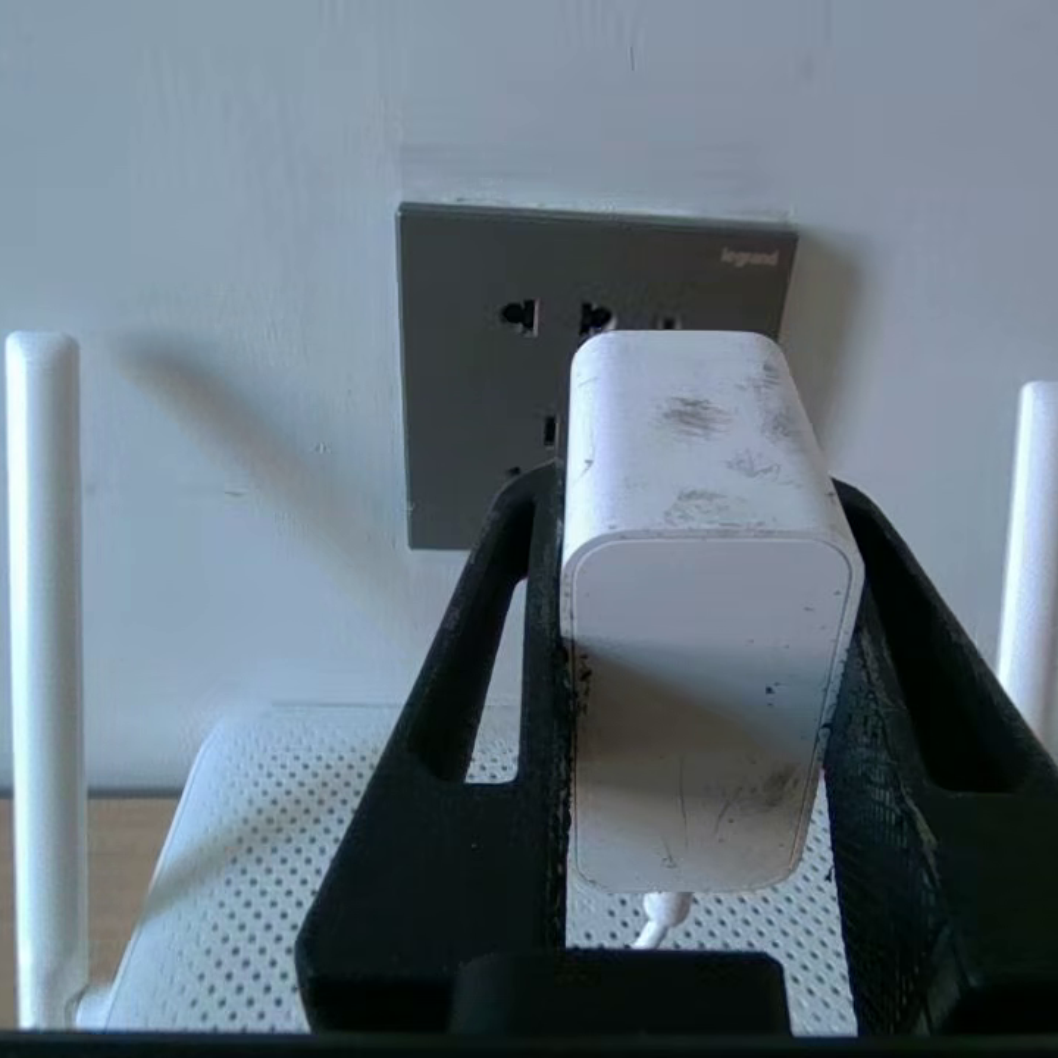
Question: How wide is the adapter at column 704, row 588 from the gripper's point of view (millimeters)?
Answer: 29 mm

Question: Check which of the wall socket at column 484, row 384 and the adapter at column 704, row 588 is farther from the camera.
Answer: the wall socket

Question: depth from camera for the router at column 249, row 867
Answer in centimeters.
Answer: 25.2 cm

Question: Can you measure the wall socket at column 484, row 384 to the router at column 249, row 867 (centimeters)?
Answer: 14.1 cm

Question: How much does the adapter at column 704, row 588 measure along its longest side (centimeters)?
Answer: 7.0 cm

